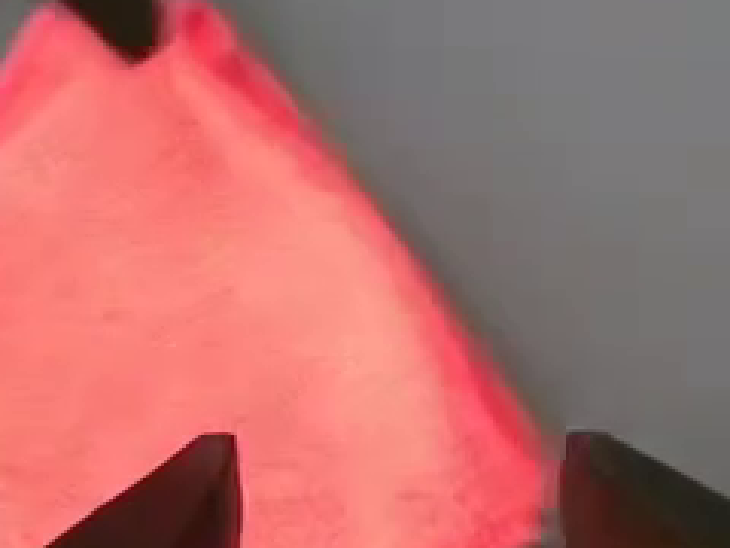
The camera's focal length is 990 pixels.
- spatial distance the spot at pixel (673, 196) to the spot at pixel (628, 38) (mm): 33
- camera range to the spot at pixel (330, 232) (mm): 180
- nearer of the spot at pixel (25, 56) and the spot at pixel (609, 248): spot at pixel (609, 248)
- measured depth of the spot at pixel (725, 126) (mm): 165
